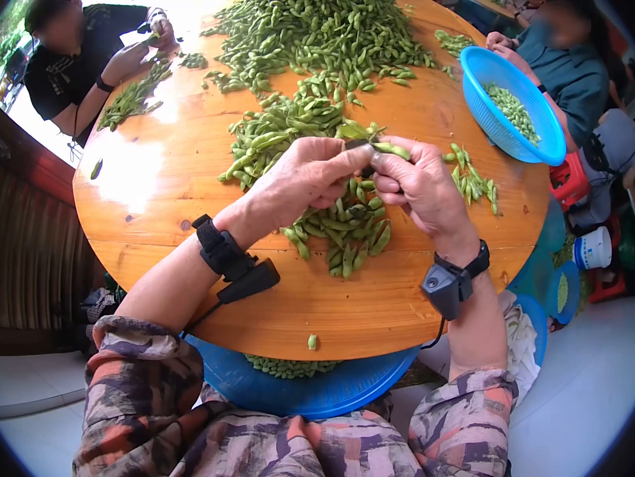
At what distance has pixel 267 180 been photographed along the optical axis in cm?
21.5

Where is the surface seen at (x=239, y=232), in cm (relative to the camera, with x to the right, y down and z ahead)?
(-7.4, -0.6, 22.4)

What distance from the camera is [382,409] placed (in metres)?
0.38

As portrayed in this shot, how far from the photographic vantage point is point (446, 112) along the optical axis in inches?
14.30

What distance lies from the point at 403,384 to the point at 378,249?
1009 mm

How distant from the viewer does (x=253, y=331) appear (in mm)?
273

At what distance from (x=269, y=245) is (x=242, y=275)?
0.204 feet

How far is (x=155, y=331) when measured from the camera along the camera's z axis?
0.20 meters

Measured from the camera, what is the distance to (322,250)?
0.981ft

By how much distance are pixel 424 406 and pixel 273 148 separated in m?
0.40

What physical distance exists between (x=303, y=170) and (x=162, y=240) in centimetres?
22.7

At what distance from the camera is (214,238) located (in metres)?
0.21

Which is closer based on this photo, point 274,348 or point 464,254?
point 464,254

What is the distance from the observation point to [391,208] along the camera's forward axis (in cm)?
31.3

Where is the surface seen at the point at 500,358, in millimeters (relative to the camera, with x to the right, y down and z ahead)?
(246, 164, 227)

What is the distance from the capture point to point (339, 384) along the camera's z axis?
0.36 meters

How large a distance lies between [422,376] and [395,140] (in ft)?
3.77

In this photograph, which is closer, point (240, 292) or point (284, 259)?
point (240, 292)

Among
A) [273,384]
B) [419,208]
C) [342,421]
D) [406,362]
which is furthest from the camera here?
[273,384]

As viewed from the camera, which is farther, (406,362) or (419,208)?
(406,362)

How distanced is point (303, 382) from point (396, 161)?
388 millimetres

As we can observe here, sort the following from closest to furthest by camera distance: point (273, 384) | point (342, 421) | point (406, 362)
point (342, 421), point (406, 362), point (273, 384)

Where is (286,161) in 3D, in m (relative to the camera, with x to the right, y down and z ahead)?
(-0.029, -0.072, 0.220)
